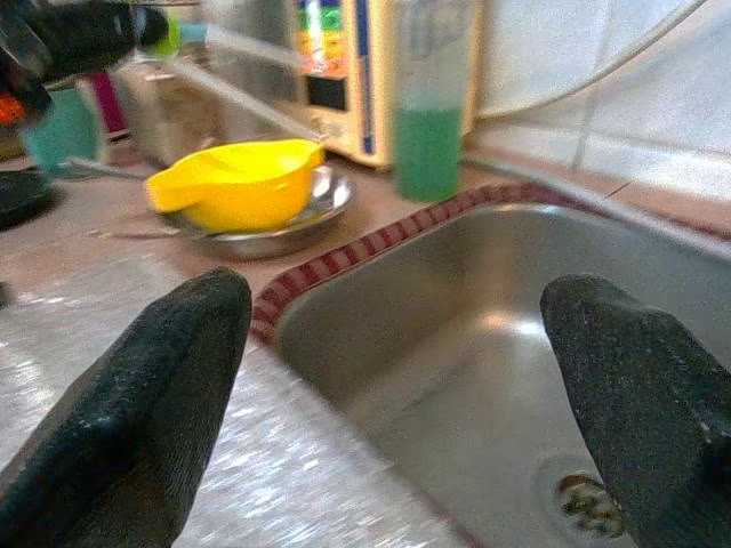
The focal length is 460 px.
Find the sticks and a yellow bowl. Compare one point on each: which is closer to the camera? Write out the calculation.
Sticks: pixel (251, 43), depth ≈ 44.9 cm
Yellow bowl: pixel (238, 184), depth ≈ 31.4 cm
Depths: 31.4 < 44.9
Closer: yellow bowl
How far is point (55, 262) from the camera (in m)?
0.360
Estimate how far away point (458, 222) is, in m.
0.427
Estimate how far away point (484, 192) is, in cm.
44.7
